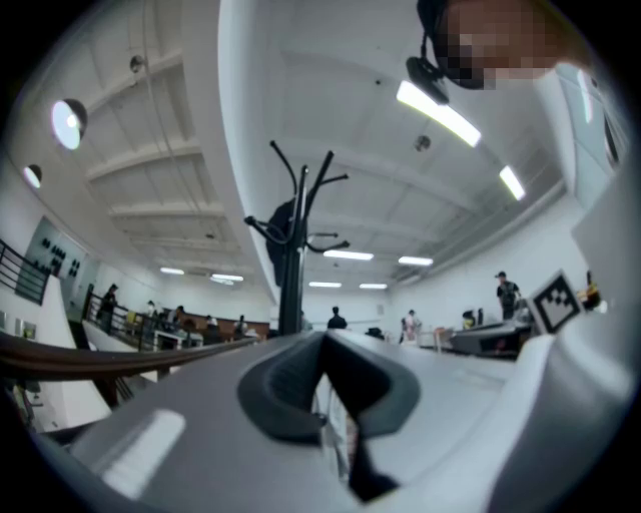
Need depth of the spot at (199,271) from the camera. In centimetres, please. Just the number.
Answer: 466.6
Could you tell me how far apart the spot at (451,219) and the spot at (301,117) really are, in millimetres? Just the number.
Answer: 4604
